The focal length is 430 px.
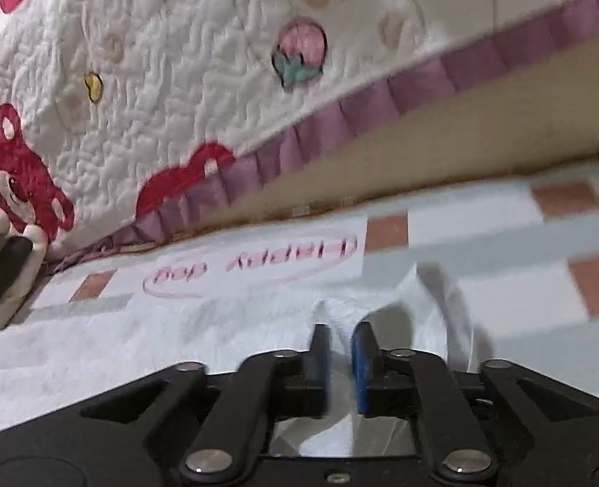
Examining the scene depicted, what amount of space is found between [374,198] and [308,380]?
1.429 ft

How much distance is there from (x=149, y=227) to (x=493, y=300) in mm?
471

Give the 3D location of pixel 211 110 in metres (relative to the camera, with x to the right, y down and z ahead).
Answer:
(-0.105, -0.154, 0.491)

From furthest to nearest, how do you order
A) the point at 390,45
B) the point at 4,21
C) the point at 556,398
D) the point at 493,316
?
the point at 4,21 → the point at 390,45 → the point at 493,316 → the point at 556,398

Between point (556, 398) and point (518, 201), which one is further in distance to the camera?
point (518, 201)

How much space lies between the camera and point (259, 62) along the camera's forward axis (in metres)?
0.449

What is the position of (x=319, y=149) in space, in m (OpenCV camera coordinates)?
(0.022, -0.106, 0.485)

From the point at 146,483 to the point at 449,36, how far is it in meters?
0.437

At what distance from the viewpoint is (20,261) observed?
24.00 inches

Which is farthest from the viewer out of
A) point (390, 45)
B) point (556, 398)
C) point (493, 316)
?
point (390, 45)

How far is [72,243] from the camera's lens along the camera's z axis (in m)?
0.660

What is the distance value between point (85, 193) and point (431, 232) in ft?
1.609

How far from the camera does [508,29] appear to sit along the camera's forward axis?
0.353 meters

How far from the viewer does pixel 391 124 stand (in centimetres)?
45.4

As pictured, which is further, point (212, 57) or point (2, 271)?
point (2, 271)

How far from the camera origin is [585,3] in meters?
0.303

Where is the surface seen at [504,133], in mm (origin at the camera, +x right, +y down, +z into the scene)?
(226, -122, 438)

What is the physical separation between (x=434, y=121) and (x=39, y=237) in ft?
2.102

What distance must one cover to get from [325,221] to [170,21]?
0.298 m

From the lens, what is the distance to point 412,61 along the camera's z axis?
40.5cm

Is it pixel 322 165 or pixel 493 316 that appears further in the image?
pixel 322 165

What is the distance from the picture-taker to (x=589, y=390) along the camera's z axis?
0.217m

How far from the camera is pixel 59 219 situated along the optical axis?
0.640 m
